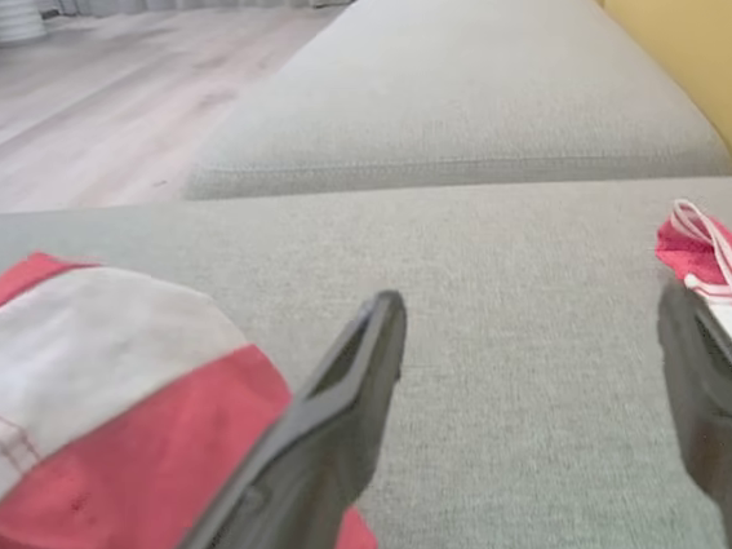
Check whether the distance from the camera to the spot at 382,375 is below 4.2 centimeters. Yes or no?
no

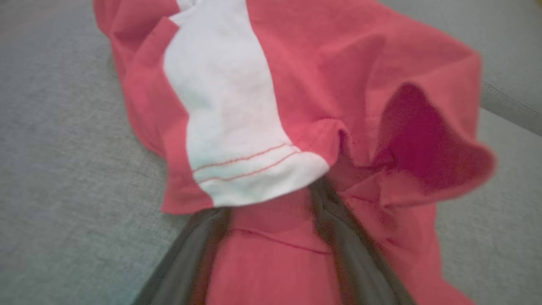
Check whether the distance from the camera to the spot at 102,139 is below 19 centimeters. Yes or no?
yes

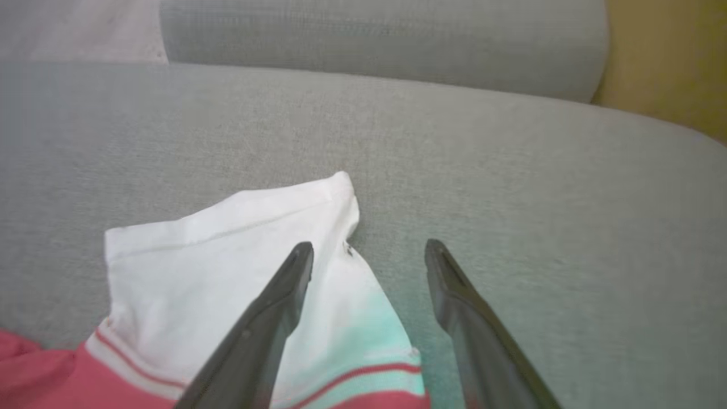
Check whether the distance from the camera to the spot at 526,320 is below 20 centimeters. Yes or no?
yes

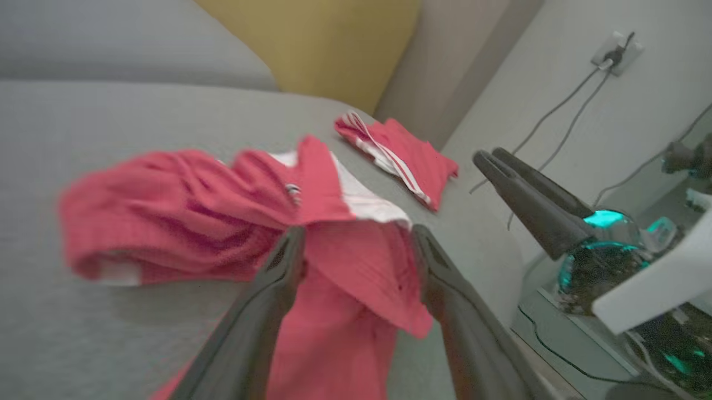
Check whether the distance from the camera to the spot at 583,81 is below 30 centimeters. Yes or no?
no

